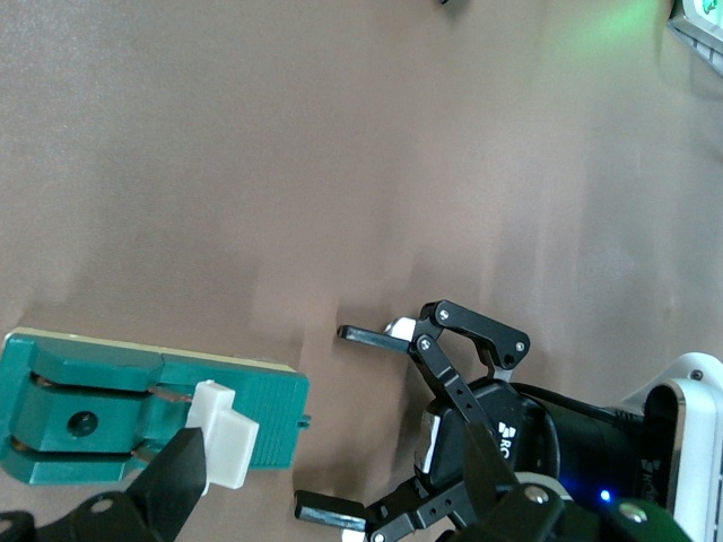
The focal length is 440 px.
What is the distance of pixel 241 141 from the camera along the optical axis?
215mm

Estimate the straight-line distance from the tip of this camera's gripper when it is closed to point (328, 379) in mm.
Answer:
80

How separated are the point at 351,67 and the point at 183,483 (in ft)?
0.72

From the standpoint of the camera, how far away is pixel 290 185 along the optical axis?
0.23 meters

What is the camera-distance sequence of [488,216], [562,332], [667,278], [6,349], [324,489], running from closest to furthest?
[6,349] → [324,489] → [488,216] → [562,332] → [667,278]

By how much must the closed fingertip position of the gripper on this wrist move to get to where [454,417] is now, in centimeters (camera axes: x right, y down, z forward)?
(5.3, 0.8, 4.1)

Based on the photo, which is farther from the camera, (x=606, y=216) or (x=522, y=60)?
(x=606, y=216)

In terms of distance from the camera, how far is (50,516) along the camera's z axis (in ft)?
0.57

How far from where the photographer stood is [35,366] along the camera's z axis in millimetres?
147

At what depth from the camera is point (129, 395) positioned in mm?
155

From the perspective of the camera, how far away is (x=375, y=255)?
0.26 meters

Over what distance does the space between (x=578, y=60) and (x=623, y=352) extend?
0.26m

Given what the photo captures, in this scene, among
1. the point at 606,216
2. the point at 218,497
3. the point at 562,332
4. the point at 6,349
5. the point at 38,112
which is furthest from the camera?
the point at 606,216

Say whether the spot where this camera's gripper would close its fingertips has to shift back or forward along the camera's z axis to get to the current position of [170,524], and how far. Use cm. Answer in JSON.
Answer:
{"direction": "back", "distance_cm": 4.3}

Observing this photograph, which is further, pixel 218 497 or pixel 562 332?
pixel 562 332

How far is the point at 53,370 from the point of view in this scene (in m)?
0.14

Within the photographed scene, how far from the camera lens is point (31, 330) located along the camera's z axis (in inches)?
6.73

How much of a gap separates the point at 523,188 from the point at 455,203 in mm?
69

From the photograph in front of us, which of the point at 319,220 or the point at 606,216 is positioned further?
the point at 606,216

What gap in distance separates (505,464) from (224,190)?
0.553 feet

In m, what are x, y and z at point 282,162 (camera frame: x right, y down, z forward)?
(-0.042, -0.057, 0.227)

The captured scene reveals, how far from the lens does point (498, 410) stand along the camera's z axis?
0.20 metres

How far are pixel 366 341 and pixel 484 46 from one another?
222mm

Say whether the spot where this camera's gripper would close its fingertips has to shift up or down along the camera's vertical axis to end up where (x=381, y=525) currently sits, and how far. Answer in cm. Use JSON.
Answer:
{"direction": "down", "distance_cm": 5.8}

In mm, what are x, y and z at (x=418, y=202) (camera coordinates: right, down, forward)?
(34, -44, 273)

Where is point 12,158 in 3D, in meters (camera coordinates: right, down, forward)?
(-0.137, -0.045, 0.169)

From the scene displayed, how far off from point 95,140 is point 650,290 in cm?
46.0
